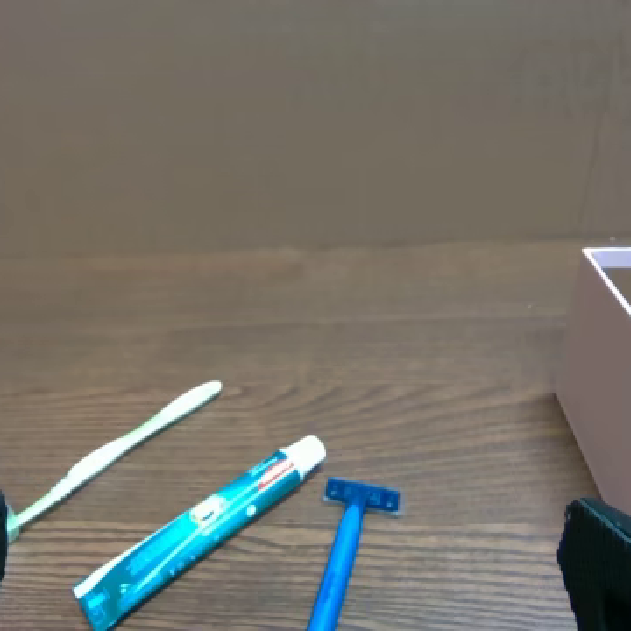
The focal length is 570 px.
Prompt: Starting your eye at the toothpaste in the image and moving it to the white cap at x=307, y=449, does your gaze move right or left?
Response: right

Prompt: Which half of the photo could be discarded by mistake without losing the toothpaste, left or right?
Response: right

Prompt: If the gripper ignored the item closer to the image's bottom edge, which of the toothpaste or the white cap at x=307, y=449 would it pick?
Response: the white cap

